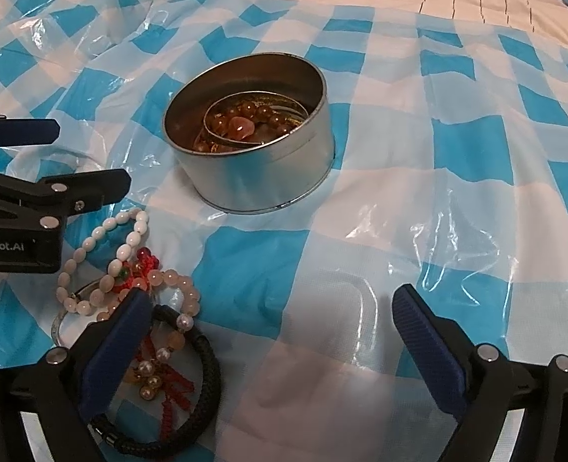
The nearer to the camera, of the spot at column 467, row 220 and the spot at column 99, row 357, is the spot at column 99, row 357.
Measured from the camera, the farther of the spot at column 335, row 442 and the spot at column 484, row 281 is the spot at column 484, row 281.
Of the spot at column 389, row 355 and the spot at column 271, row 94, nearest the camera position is the spot at column 389, row 355.
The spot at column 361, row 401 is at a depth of 11 centimeters.
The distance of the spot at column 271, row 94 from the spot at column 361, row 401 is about 19 centimeters.
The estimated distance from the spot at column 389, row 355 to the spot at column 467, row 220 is 8 centimeters.
